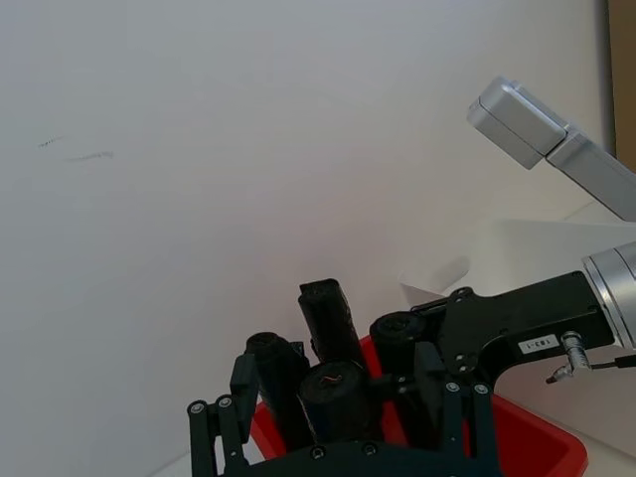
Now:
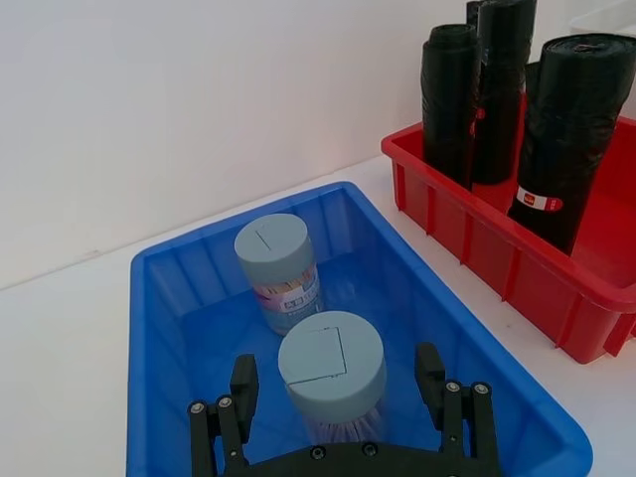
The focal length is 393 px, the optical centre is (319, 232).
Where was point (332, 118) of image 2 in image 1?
[214, 385]
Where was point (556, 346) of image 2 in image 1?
out of view
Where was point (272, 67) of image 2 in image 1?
[146, 360]
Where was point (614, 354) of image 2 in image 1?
out of view
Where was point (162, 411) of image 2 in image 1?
out of view
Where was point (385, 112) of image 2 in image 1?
hidden
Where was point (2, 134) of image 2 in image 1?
out of view
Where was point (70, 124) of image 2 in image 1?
out of view
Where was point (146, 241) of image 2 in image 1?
out of view
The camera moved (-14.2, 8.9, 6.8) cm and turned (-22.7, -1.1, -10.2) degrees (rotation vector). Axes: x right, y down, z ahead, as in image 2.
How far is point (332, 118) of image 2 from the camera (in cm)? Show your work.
In image 1: (214, 385)
Lens distortion: small
Corrected for the turn = (214, 385) rotated by (22.7, 1.1, 10.2) degrees = (218, 204)
Shift in x = 218 - 332 = -114 px
Pixels from centre = 218 - 319 = -101 px
Depth = (focal length · move right - pixels from centre · move ahead) / shift = (393 · (-14.2) - (-101) · 6.8) / (-114) = (-5580.6 - (-686.8)) / (-114) = -4893.8 / (-114) = 42.9 cm
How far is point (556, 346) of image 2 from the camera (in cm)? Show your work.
In image 1: out of view, so can't triangulate
Depth by eye ≈ 24.8 cm
